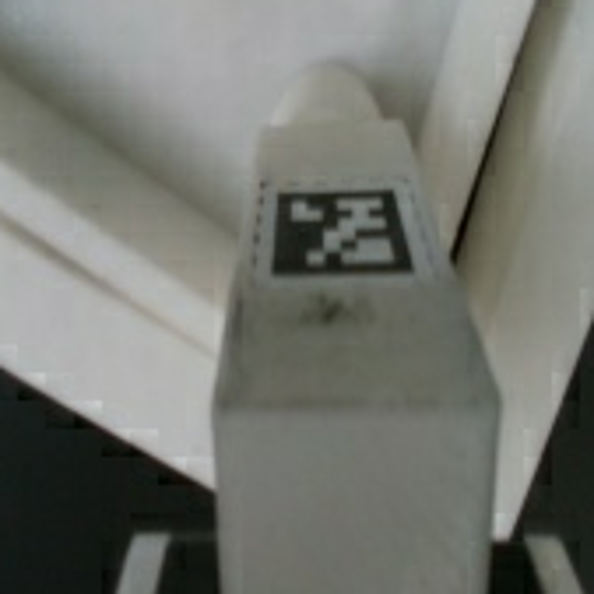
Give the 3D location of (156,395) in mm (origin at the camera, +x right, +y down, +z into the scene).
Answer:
(-34, 13, 133)

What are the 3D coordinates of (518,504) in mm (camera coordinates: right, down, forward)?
(53, 28, 133)

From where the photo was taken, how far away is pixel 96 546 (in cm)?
18.1

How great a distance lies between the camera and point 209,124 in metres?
0.144

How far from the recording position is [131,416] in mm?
135

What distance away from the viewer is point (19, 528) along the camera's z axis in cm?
18.2

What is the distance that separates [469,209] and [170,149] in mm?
76

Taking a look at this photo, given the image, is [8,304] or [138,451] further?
[138,451]

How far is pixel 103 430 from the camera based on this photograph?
0.559 feet

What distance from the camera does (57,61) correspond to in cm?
14.2

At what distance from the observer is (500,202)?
0.394 feet

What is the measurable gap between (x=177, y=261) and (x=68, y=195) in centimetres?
2.6

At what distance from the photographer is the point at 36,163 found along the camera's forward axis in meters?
0.131

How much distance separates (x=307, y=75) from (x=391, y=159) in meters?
0.048

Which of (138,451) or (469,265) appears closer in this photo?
(469,265)

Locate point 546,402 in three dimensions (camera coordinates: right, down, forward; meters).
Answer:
(0.057, 0.013, 0.126)

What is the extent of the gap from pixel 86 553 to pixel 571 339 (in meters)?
0.148

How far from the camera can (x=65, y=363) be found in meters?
0.133

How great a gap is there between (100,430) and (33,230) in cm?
5.3

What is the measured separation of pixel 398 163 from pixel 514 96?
0.042m
